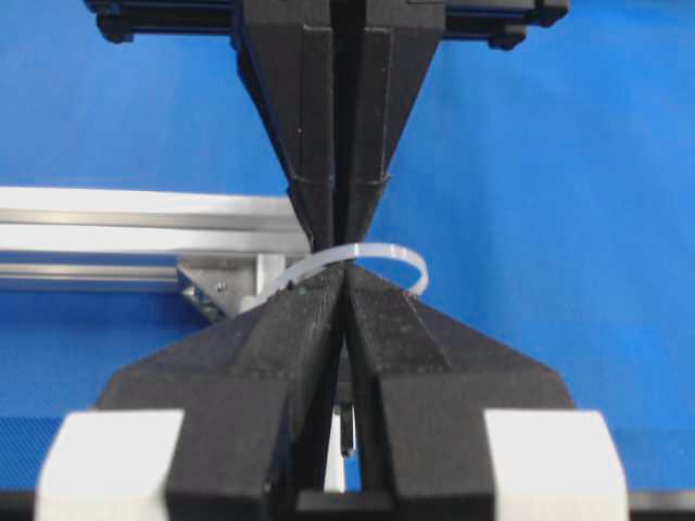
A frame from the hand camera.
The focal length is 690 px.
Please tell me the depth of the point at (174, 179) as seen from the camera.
Roughly 302 mm
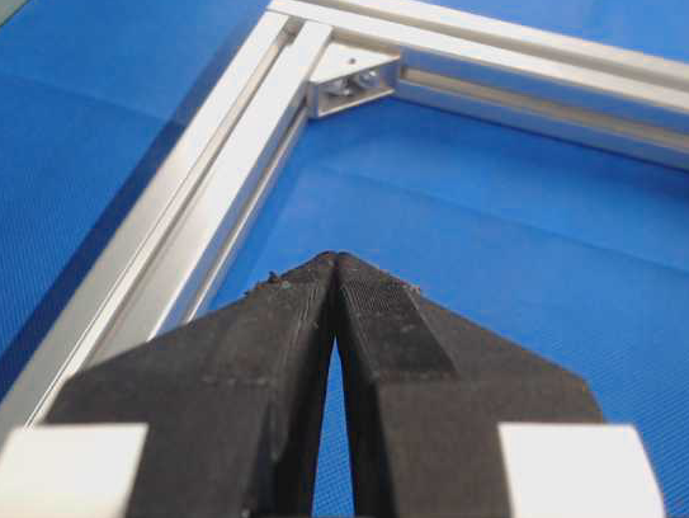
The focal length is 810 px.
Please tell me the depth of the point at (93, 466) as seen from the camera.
Roughly 63 mm
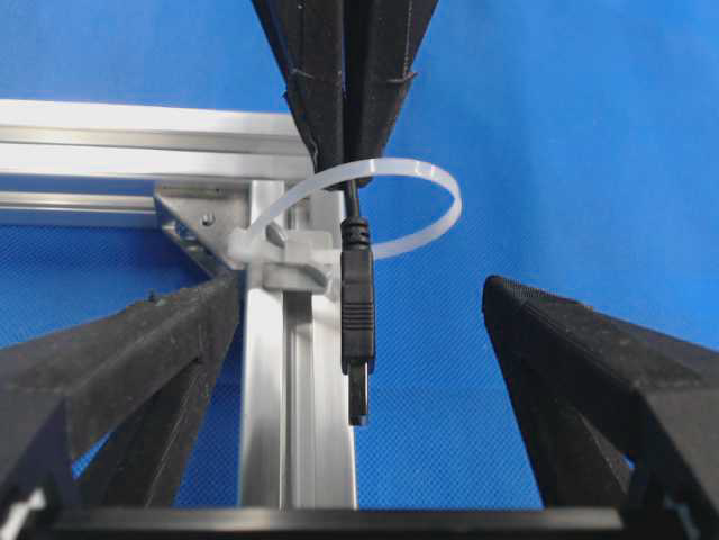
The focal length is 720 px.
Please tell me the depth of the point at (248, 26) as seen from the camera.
Roughly 291 mm
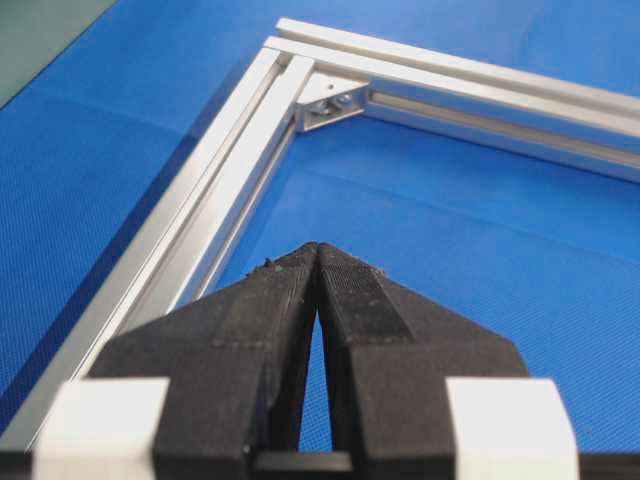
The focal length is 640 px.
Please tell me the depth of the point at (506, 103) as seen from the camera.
Roughly 287 mm
